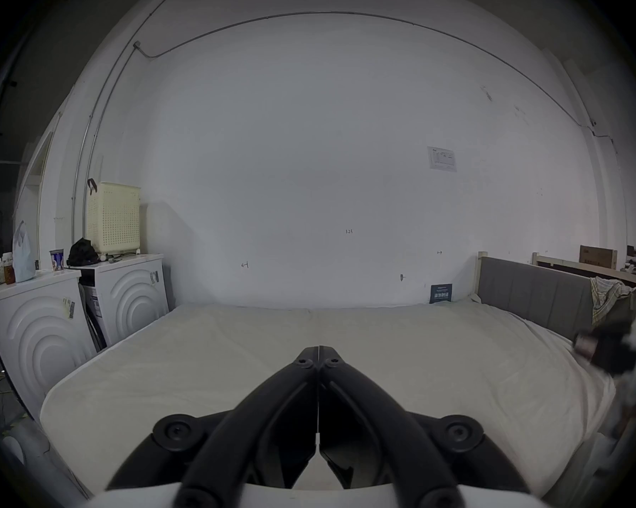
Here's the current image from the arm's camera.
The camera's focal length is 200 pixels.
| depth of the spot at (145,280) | 936 mm. |
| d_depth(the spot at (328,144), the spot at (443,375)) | 653 mm. |
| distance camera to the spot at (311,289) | 1220 mm. |
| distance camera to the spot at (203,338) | 727 mm. |
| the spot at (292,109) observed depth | 1116 mm. |
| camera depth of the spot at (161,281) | 1089 mm. |
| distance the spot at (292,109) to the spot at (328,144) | 358 mm. |
